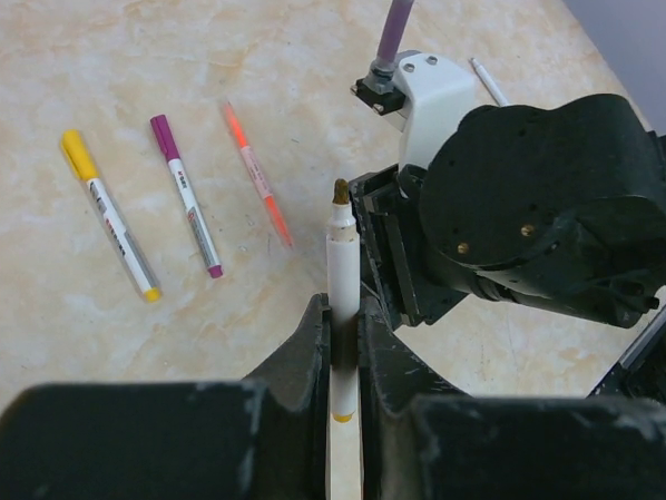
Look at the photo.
Input: Of the point at (633, 141) and the point at (70, 150), which lies nearer to the camera?
1: the point at (70, 150)
2: the point at (633, 141)
Output: 2: the point at (633, 141)
Input: What depth does the camera see the point at (556, 304) at?
1: 5 inches
2: 11 inches
3: 7 inches
Output: 3: 7 inches
Input: i need the depth for the point at (483, 227)
1: 5 inches
2: 11 inches
3: 3 inches
4: 24 inches
Output: 1: 5 inches
Input: In the actual world, the point at (499, 420) is how far from the point at (633, 141)?
1: 9 inches
2: 5 inches
Output: 2: 5 inches
Input: In terms of depth, which comes first from the camera: the point at (217, 341) or the point at (499, 420)?
1: the point at (499, 420)
2: the point at (217, 341)
Output: 1: the point at (499, 420)
Input: need distance the point at (483, 227) to the point at (556, 304)
1: 5 inches
2: 3 inches
Output: 2: 3 inches
Input: How much distance lies between the point at (217, 341) and the point at (70, 150), point to point?
1: 28 inches
2: 7 inches
3: 14 inches
4: 57 inches
Output: 2: 7 inches
